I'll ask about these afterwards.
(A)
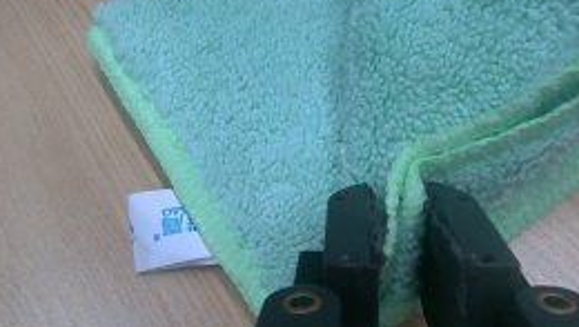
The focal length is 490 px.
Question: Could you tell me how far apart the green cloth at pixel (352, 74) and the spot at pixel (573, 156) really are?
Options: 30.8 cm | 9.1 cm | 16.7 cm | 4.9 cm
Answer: 4.9 cm

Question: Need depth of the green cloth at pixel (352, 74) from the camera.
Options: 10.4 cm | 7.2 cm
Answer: 10.4 cm

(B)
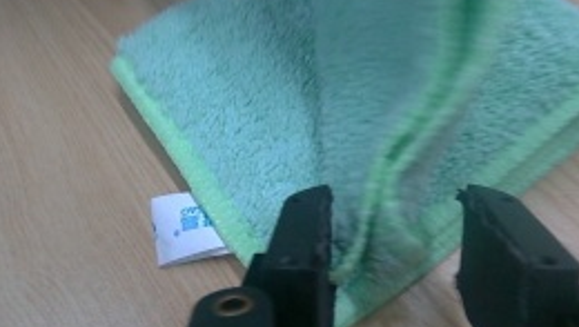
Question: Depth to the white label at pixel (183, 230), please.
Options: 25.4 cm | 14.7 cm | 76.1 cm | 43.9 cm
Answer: 14.7 cm

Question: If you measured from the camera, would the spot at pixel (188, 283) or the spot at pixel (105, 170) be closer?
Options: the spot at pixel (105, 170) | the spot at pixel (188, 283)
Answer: the spot at pixel (188, 283)

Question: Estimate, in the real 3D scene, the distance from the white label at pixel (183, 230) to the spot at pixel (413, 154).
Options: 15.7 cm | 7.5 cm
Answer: 7.5 cm

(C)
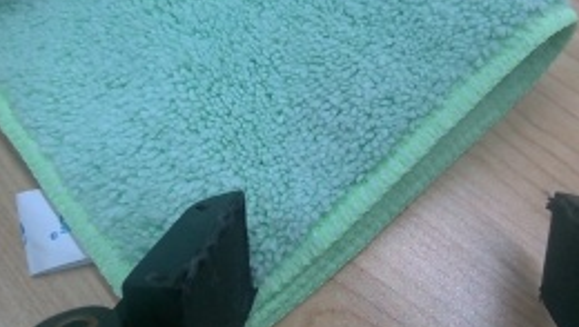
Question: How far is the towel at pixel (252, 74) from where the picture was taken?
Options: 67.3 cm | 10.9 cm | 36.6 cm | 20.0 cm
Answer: 10.9 cm

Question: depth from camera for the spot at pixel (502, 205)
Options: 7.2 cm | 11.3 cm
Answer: 11.3 cm

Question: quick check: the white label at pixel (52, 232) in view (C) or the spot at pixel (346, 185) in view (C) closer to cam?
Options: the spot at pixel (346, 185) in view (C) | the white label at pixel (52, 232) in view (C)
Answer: the spot at pixel (346, 185) in view (C)

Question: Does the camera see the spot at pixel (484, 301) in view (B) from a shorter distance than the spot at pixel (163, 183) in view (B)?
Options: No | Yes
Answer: Yes

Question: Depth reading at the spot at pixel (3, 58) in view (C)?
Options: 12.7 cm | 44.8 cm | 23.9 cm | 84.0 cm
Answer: 12.7 cm

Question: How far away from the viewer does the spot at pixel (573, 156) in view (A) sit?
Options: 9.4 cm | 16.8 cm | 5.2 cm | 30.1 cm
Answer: 9.4 cm

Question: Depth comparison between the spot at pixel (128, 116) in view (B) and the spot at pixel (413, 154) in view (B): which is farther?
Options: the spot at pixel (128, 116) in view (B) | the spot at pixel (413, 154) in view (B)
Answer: the spot at pixel (128, 116) in view (B)

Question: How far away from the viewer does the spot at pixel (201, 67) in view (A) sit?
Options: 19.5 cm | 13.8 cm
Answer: 13.8 cm

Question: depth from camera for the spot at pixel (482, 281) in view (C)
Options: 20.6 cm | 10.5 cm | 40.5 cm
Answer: 10.5 cm

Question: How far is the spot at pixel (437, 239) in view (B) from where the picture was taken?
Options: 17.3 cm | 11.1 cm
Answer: 11.1 cm

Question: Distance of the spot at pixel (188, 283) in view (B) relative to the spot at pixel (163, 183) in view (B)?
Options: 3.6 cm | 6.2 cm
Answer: 3.6 cm

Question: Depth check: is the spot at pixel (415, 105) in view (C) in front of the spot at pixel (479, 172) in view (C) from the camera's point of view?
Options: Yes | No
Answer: Yes

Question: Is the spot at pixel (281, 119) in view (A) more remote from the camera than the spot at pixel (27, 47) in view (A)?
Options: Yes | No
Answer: No

